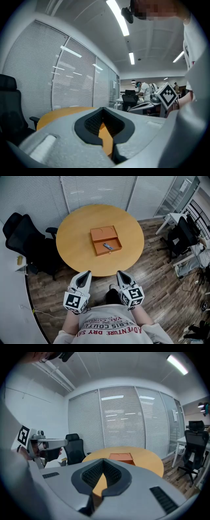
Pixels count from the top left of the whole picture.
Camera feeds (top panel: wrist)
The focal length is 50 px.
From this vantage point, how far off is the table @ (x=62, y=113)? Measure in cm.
The depth is 49.8 cm.

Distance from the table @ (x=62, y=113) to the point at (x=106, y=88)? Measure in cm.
They're about 185.6 cm apart.

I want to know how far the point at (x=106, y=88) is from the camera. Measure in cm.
That's 221.1 cm.

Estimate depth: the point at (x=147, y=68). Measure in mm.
It's 3178 mm away.

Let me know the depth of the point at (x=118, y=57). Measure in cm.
Estimated at 313.1 cm.

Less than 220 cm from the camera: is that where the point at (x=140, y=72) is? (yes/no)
No.

